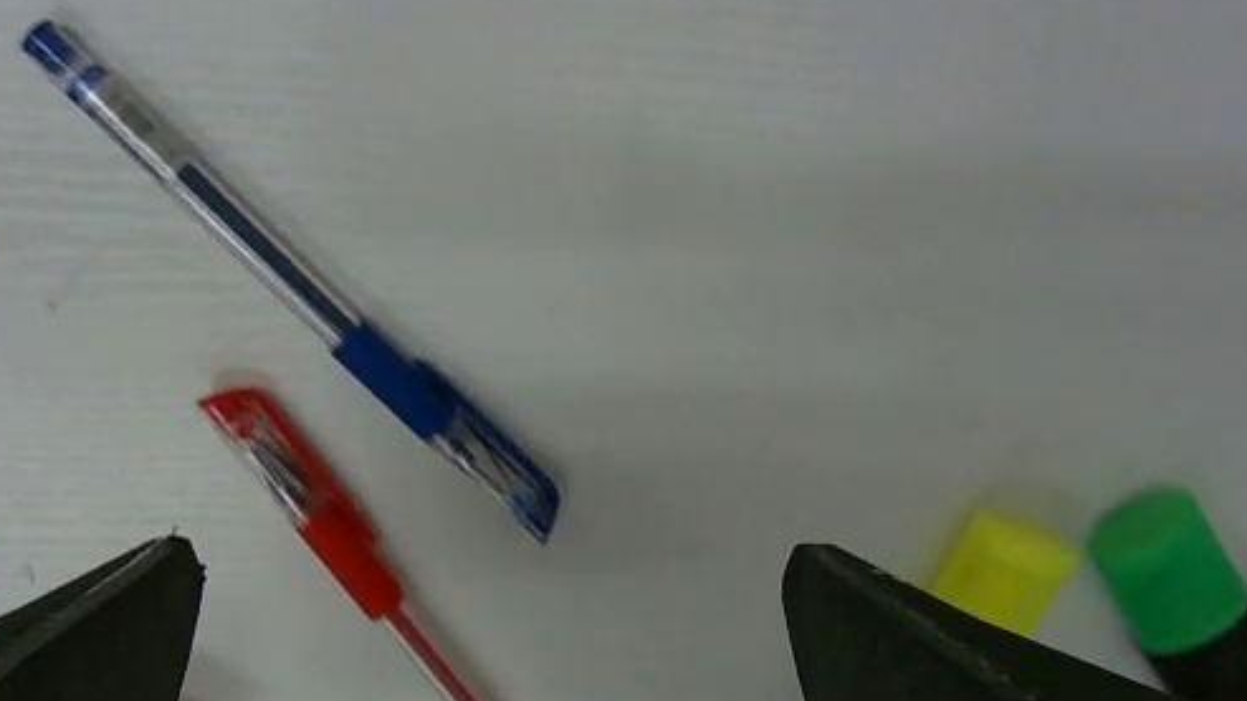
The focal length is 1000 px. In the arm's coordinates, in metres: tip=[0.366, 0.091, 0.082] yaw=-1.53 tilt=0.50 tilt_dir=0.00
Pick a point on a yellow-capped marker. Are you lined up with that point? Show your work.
Yellow-capped marker: pixel (1007, 568)
Where the gripper would land: (482, 396)
Error right in the picture ≈ 0.119 m
Error up in the picture ≈ -0.039 m
Picture right, in the arm's axes = (cos(yaw), sin(yaw)) = (cos(-1.53), sin(-1.53)) = (0.041, -0.999)
Picture up, in the arm's axes = (-sin(yaw), cos(yaw)) = (0.999, 0.041)
Move = error right × picture right + error up × picture up = 0.119 × (0.041, -0.999) + (-0.039) × (0.999, 0.041) = (-0.034, -0.120) m
Goal = tip + move = (0.366, 0.091) + (-0.034, -0.120) = (0.332, -0.029) m
Distance to move = √((-0.034)² + (-0.120)²) = 0.125 m
Lined up (within 0.02 m)? 0.125 ≥ 0.02, so no
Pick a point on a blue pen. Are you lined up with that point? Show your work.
Blue pen: pixel (405, 383)
Where the gripper would land: (482, 396)
Error right in the picture ≈ -0.017 m
Error up in the picture ≈ 0.006 m
Picture right, in the arm's axes = (cos(yaw), sin(yaw)) = (cos(-1.53), sin(-1.53)) = (0.041, -0.999)
Picture up, in the arm's axes = (-sin(yaw), cos(yaw)) = (0.999, 0.041)
Move = error right × picture right + error up × picture up = -0.017 × (0.041, -0.999) + 0.006 × (0.999, 0.041) = (0.005, 0.017) m
Goal = tip + move = (0.366, 0.091) + (0.005, 0.017) = (0.371, 0.108) m
Distance to move = √(0.005² + 0.017²) = 0.018 m
Lined up (within 0.02 m)? 0.018 < 0.02, so yes
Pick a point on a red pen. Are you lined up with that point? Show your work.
Red pen: pixel (249, 416)
Where the gripper would land: (482, 396)
Error right in the picture ≈ -0.051 m
Error up in the picture ≈ -0.002 m
Picture right, in the arm's axes = (cos(yaw), sin(yaw)) = (cos(-1.53), sin(-1.53)) = (0.041, -0.999)
Picture up, in the arm's axes = (-sin(yaw), cos(yaw)) = (0.999, 0.041)
Move = error right × picture right + error up × picture up = -0.051 × (0.041, -0.999) + (-0.002) × (0.999, 0.041) = (-0.004, 0.051) m
Goal = tip + move = (0.366, 0.091) + (-0.004, 0.051) = (0.362, 0.142) m
Distance to move = √((-0.004)² + 0.051²) = 0.051 m
Lined up (within 0.02 m)? 0.051 ≥ 0.02, so no
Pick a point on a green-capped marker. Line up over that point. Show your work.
Green-capped marker: pixel (1182, 593)
Where the gripper would land: (482, 396)
Error right in the picture ≈ 0.160 m
Error up in the picture ≈ -0.046 m
Picture right, in the arm's axes = (cos(yaw), sin(yaw)) = (cos(-1.53), sin(-1.53)) = (0.041, -0.999)
Picture up, in the arm's axes = (-sin(yaw), cos(yaw)) = (0.999, 0.041)
Move = error right × picture right + error up × picture up = 0.160 × (0.041, -0.999) + (-0.046) × (0.999, 0.041) = (-0.039, -0.162) m
Goal = tip + move = (0.366, 0.091) + (-0.039, -0.162) = (0.327, -0.071) m
Distance to move = √((-0.039)² + (-0.162)²) = 0.167 m
Lined up before moving (within 0.02 m)? 0.167 ≥ 0.02, so no
